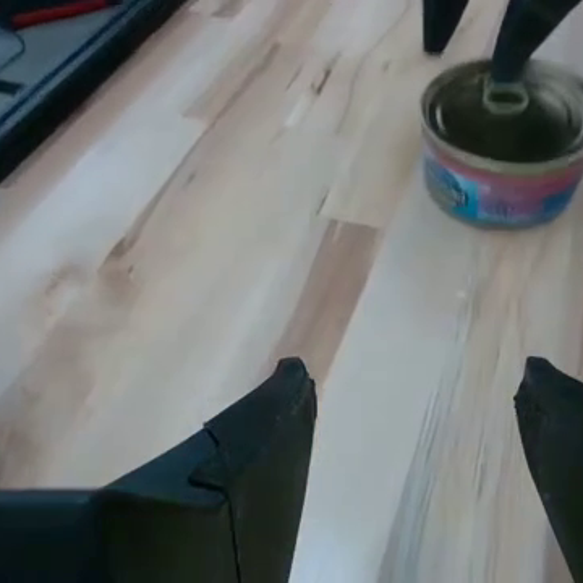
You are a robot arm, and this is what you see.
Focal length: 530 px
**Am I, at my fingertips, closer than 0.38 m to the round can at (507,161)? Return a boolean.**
true

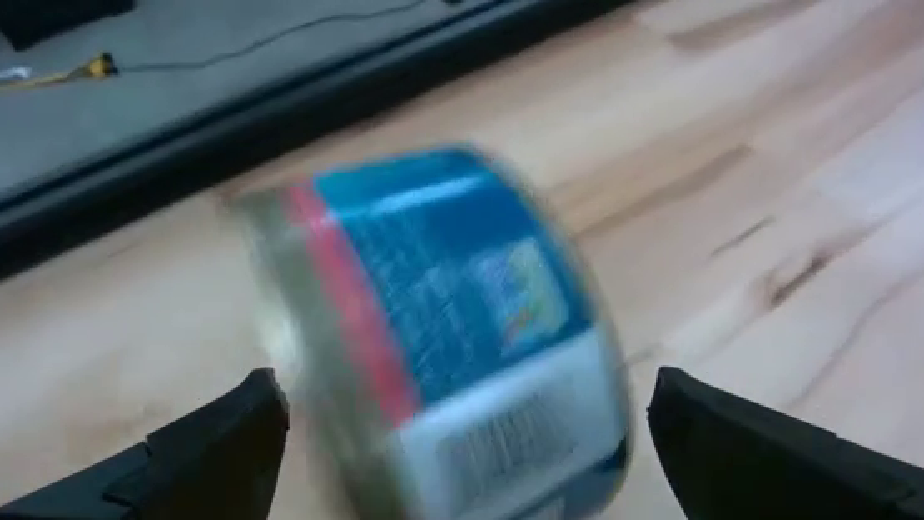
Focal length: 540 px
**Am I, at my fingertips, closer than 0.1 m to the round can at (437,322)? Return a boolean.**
true

